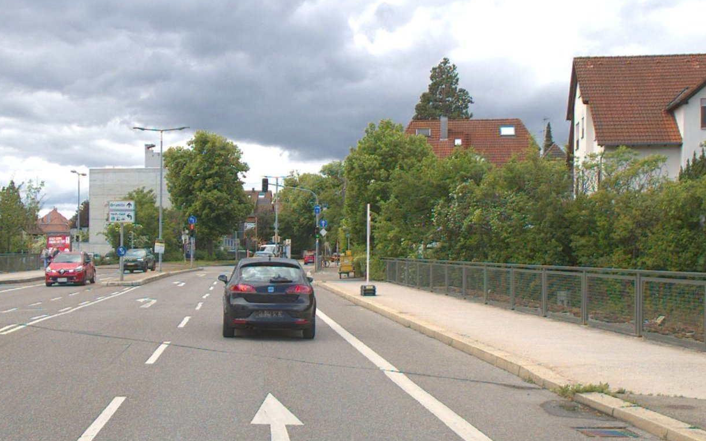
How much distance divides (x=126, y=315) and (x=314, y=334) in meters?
6.20

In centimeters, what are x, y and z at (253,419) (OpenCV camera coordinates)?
(-92, 176, 853)

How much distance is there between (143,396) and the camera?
31.9 ft

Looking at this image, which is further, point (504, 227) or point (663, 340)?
point (504, 227)

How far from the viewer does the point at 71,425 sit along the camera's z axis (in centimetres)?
795

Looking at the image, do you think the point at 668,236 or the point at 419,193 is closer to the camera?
the point at 668,236

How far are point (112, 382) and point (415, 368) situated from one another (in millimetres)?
4278

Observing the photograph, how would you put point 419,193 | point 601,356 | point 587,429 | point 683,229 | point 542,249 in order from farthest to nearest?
point 419,193 > point 542,249 > point 683,229 > point 601,356 > point 587,429

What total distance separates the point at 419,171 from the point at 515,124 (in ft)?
109

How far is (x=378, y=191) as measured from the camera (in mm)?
48127

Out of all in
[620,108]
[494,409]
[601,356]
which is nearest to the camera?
[494,409]

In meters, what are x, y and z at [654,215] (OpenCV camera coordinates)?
(11.54, -0.15, 36.59)

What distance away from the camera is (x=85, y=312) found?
22.1m

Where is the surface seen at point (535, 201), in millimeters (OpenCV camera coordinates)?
(7654, -749, 39813)

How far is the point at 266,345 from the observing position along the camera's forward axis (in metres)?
15.5

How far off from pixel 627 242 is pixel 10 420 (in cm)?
3294

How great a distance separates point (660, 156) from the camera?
37735 mm

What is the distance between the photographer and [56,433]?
7.67 metres

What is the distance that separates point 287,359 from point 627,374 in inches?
188

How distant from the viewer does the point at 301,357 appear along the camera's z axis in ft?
45.7

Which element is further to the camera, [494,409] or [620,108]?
[620,108]

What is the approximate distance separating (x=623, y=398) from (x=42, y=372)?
688 centimetres

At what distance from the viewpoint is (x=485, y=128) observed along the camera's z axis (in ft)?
247
